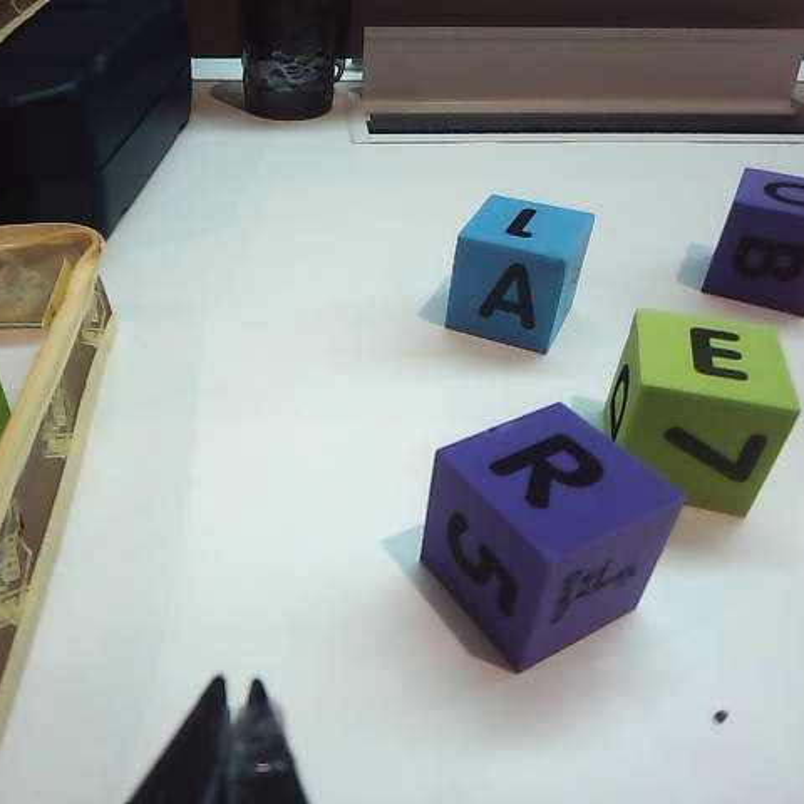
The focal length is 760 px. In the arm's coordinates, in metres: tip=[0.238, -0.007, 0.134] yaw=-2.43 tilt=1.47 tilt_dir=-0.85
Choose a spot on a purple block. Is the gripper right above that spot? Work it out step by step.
Purple block: at (546, 528)
Spot straight below the gripper: below the image
Error right in the image ≈ 0.071 m
Error up in the image ≈ 0.096 m
Image right, in the arm's axes = (cos(yaw), sin(yaw)) = (cos(-2.43), sin(-2.43)) = (-0.757, -0.653)
Image up, in the arm's axes = (-sin(yaw), cos(yaw)) = (0.653, -0.757)
Move = error right × image right + error up × image up = 0.071 × (-0.757, -0.653) + 0.096 × (0.653, -0.757) = (0.009, -0.119) m
Goal = tip + move = (0.238, -0.007) + (0.009, -0.119) = (0.247, -0.126) m
Distance to move = √(0.009² + (-0.119)²) = 0.119 m
Lined up (within 0.02 m)? 0.119 ≥ 0.02, so no
